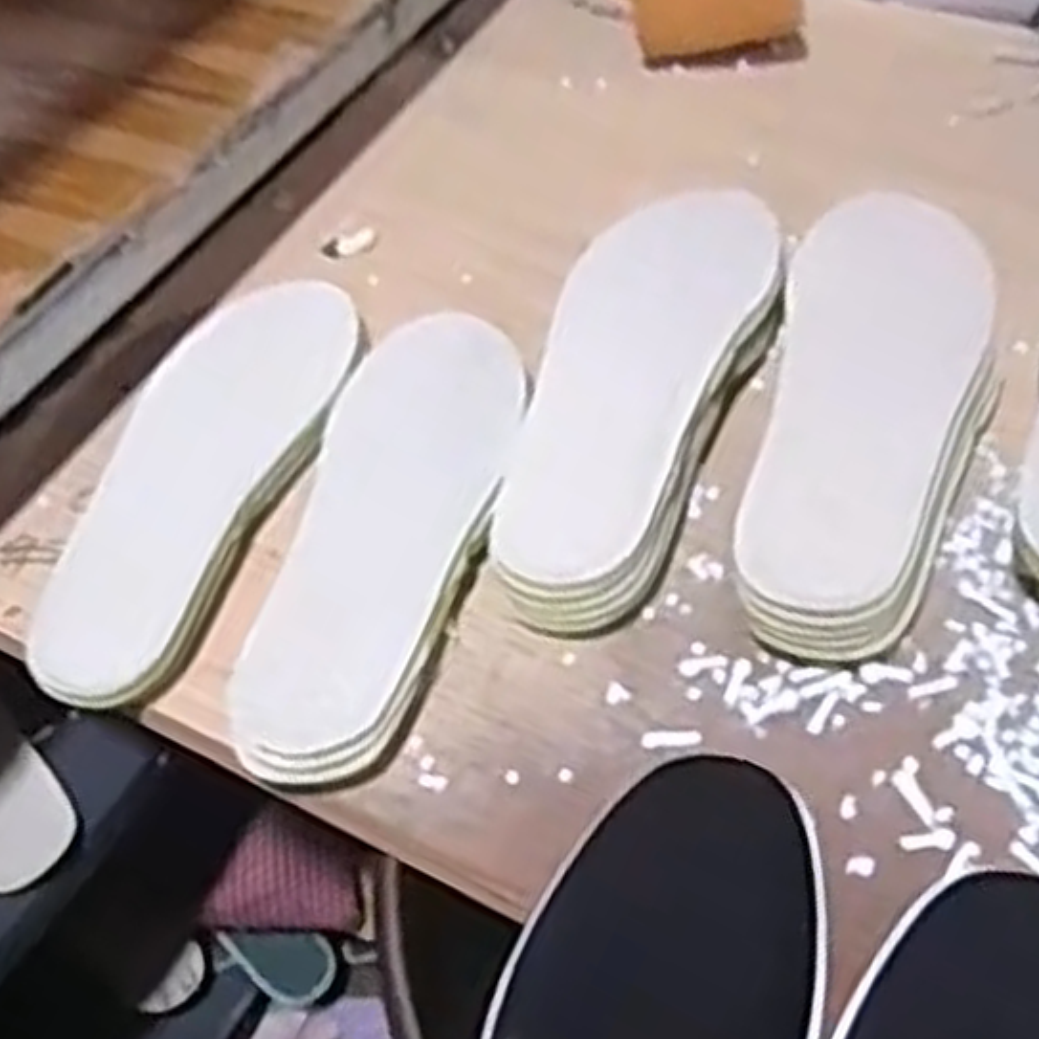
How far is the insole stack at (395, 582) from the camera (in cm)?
59.4
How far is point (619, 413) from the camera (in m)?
0.60
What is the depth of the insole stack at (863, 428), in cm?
59.9
